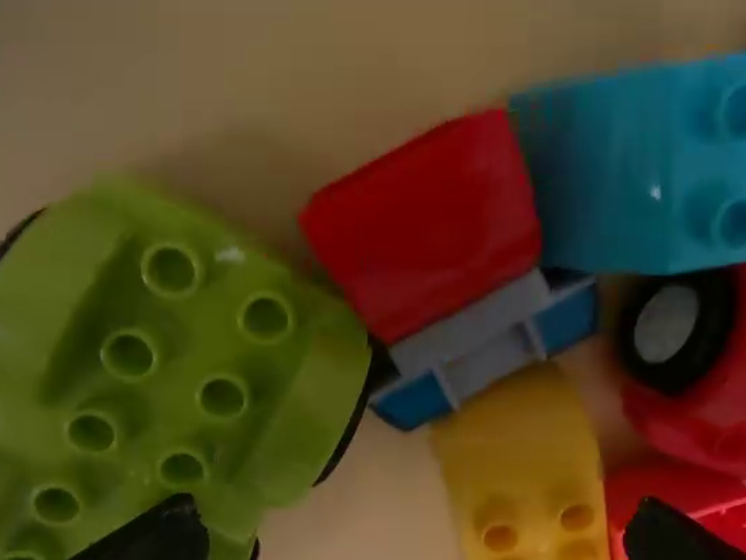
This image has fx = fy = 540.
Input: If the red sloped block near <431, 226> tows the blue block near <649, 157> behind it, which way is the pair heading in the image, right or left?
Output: Left
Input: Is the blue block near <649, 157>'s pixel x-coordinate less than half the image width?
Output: No
